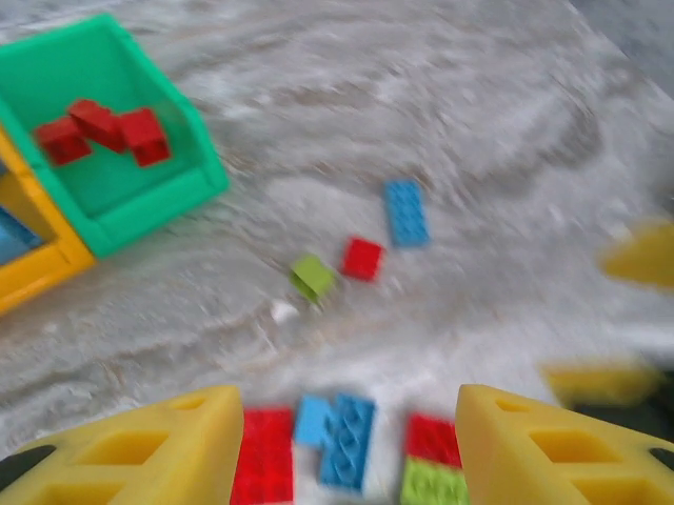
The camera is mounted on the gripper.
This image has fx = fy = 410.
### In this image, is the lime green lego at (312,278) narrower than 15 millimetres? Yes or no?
no

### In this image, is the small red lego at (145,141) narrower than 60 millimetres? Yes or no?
yes

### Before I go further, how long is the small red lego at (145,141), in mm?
48

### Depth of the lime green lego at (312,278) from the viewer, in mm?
333

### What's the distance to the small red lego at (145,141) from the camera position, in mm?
360

